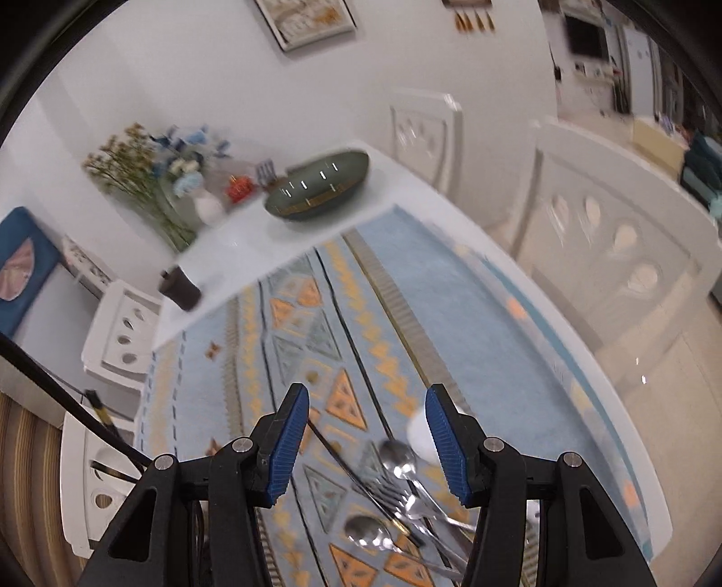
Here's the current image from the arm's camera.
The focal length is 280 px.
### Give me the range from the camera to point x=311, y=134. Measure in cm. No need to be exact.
82 centimeters from the camera.

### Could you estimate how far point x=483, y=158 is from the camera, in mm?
About 474 millimeters from the camera.

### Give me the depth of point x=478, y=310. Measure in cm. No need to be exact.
32 centimeters.

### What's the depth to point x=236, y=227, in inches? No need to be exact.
I'd estimate 30 inches.

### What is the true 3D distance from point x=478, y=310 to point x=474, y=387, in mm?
They're about 98 millimeters apart.

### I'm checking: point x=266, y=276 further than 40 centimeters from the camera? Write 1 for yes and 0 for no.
1

